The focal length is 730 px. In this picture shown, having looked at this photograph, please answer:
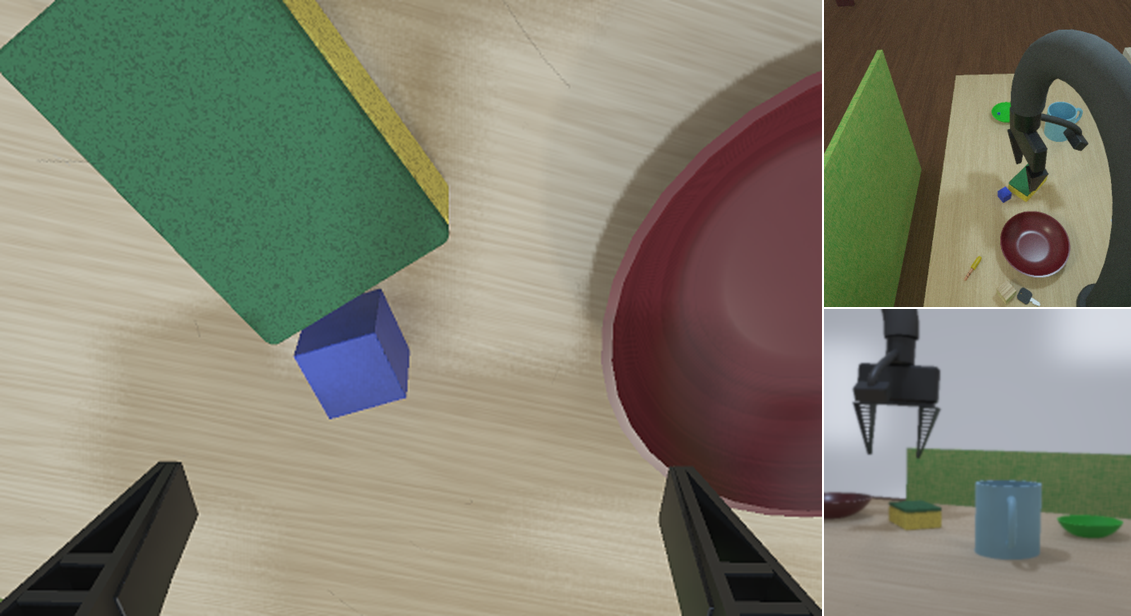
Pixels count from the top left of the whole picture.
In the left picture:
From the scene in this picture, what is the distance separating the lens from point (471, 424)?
10.30 inches

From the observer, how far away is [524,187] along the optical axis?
0.21 m

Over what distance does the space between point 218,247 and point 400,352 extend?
0.226 ft

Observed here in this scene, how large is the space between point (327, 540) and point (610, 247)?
0.544 feet

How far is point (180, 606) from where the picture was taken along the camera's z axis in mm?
322

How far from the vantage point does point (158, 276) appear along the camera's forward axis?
234mm

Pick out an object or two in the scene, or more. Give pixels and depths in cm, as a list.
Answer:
- cube (355,356): 21.6 cm
- sponge (239,144): 17.5 cm

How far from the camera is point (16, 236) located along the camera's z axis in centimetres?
22.9

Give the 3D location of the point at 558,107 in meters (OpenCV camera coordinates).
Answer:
(0.041, -0.056, 0.200)

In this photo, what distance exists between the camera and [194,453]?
0.27 metres

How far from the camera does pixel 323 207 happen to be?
7.19 inches

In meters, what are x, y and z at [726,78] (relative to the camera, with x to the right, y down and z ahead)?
(0.087, -0.063, 0.193)

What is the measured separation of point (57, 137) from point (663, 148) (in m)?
0.17

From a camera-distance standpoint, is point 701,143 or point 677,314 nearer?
point 701,143

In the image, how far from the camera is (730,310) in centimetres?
22.8

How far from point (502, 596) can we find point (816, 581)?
0.443ft
